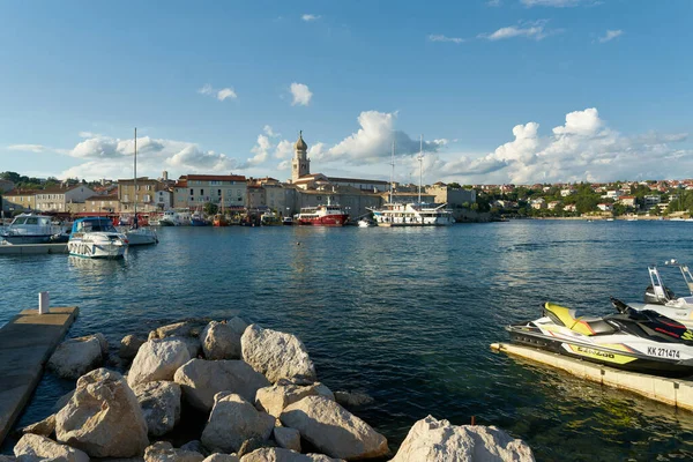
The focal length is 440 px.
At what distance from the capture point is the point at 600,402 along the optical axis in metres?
8.35

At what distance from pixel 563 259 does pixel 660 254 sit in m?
10.6

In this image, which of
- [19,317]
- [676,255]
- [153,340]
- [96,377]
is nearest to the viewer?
[96,377]

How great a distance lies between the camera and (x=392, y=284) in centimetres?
2156

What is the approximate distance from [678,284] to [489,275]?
8822 millimetres

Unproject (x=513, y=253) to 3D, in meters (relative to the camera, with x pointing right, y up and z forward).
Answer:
(14.01, -1.89, 37.06)

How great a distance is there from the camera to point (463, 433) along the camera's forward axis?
199 inches

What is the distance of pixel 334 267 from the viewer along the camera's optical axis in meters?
28.5

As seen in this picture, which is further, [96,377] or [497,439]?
[96,377]

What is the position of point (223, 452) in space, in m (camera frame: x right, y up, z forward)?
(-1.67, -3.00, 5.98)

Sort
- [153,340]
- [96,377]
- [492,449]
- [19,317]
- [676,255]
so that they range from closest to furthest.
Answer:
[492,449] → [96,377] → [153,340] → [19,317] → [676,255]

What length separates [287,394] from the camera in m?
6.92

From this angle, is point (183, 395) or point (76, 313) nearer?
point (183, 395)

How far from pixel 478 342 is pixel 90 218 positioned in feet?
114

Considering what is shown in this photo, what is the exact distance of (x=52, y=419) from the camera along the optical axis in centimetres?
626

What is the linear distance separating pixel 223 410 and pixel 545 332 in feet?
25.8

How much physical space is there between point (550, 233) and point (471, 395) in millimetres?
68273

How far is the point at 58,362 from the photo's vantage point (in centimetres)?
923

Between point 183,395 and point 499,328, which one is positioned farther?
point 499,328

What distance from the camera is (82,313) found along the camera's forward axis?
1540cm

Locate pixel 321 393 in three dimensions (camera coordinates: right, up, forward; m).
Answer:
(-0.41, -2.68, 7.28)

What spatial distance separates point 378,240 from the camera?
55.2 metres

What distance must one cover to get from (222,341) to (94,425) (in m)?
4.03
